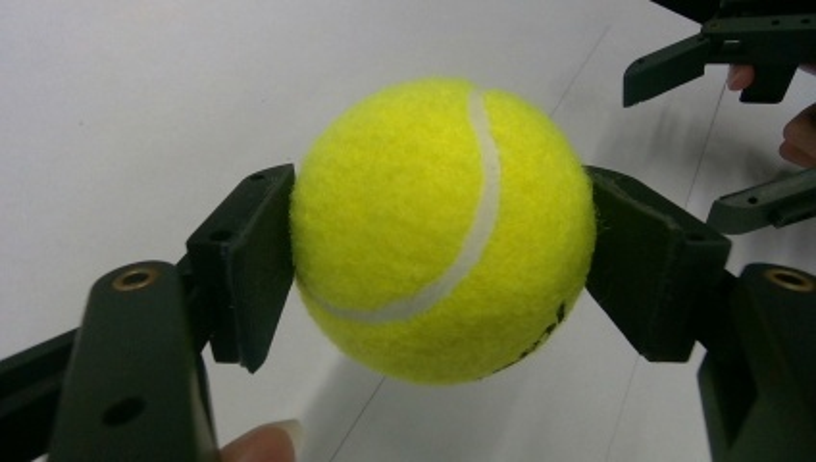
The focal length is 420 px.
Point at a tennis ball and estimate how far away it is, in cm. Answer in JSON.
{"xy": [443, 212], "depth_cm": 7.7}
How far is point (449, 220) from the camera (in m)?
0.077
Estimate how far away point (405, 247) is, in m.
0.079
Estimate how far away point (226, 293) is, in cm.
7.5
